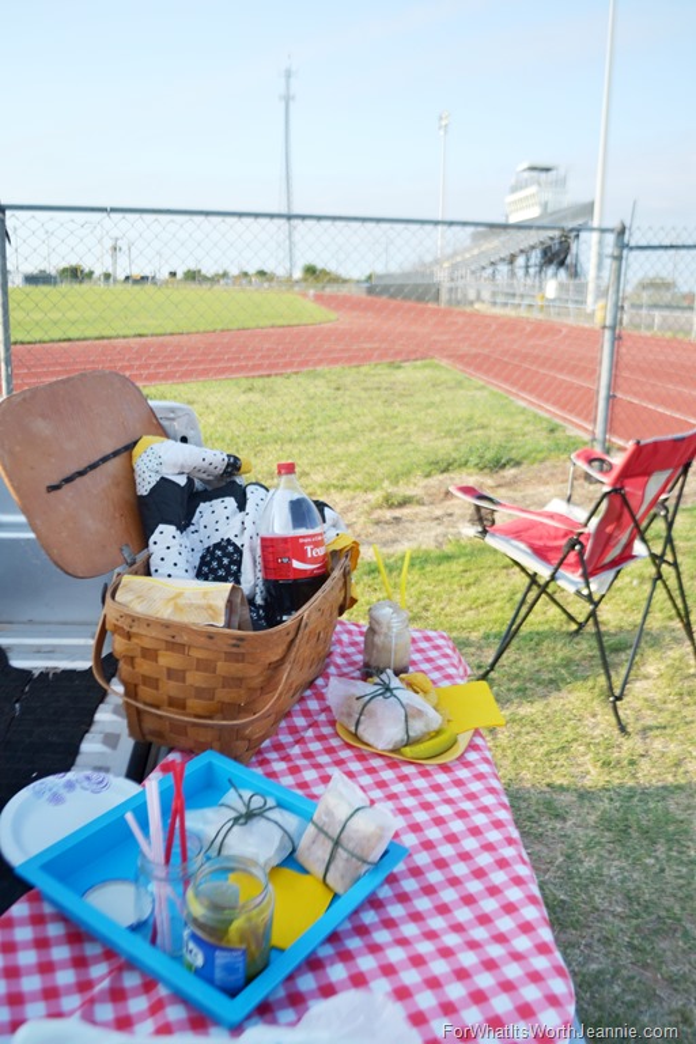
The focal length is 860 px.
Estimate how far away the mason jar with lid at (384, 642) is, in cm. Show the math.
Opposite edges: (381, 600), (381, 673)
Physical size ≈ 15.0 cm
Size in pixels = 673 − 600 = 73 px
Depth = focal length × physical size ÷ size in pixels = 860 × 15.0 ÷ 73 = 176.7 cm
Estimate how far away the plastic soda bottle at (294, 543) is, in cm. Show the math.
Opposite edges: (284, 461), (299, 609)
Physical size ≈ 30.1 cm
Size in pixels = √((299 − 284)² + (609 − 461)²) = 149 px
Depth = focal length × physical size ÷ size in pixels = 860 × 30.1 ÷ 149 = 173.7 cm
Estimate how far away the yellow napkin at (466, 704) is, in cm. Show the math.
Opposite edges: (438, 711), (495, 701)
Physical size ≈ 11.2 cm
Size in pixels = √((495 − 438)² + (711 − 701)²) = 58 px
Depth = focal length × physical size ÷ size in pixels = 860 × 11.2 ÷ 58 = 166.1 cm
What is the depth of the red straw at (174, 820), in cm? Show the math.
Opposite edges: (181, 761), (181, 865)
Physical size ≈ 12.6 cm
Size in pixels = 865 − 761 = 104 px
Depth = focal length × physical size ÷ size in pixels = 860 × 12.6 ÷ 104 = 104.2 cm
